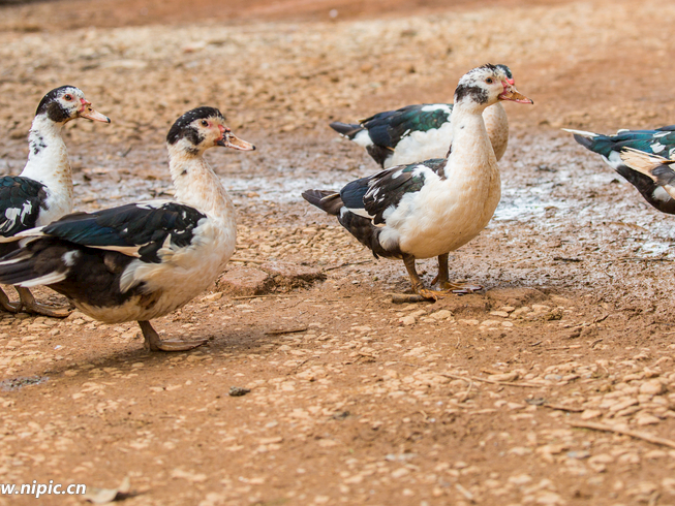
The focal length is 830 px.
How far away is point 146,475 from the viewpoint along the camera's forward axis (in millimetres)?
3370

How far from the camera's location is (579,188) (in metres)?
7.11

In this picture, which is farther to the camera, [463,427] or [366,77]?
[366,77]

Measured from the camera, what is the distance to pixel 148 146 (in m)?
9.10

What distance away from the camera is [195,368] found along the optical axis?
171 inches

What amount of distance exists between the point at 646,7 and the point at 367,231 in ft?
33.1

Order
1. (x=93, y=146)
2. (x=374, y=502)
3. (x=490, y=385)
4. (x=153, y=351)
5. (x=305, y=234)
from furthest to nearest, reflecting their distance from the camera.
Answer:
(x=93, y=146), (x=305, y=234), (x=153, y=351), (x=490, y=385), (x=374, y=502)

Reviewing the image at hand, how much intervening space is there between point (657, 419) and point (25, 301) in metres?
3.81

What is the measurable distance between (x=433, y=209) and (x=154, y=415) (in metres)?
1.96

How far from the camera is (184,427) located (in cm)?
372

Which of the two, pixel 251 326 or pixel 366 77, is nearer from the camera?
pixel 251 326

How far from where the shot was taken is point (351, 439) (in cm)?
349

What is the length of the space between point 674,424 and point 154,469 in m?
2.14

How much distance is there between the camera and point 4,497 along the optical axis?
129 inches

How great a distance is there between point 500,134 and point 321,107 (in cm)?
372

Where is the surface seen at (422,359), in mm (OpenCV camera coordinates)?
(434, 547, 4202)

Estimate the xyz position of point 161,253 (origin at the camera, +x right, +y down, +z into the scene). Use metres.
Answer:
(-0.88, 0.00, 4.23)

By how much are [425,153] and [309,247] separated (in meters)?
1.27

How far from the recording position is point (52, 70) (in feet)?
38.6

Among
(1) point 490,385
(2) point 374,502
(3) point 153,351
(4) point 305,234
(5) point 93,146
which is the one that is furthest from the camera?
(5) point 93,146

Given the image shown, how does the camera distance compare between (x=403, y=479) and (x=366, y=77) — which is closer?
(x=403, y=479)

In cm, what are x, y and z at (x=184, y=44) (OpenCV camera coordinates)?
(-236, -322, 1299)

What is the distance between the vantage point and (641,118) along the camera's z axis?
8632 millimetres
